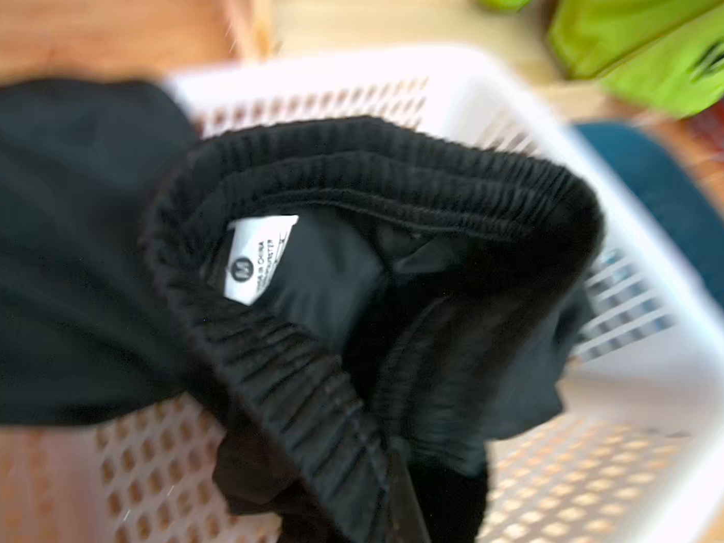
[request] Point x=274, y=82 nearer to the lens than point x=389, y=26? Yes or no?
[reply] Yes
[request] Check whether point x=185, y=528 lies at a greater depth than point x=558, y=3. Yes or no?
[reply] No
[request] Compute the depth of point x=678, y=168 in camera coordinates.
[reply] Looks like 30.7 cm.
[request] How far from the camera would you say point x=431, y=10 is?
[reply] It's 43.0 cm away.
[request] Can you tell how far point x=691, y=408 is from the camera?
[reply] Roughly 16.4 cm.
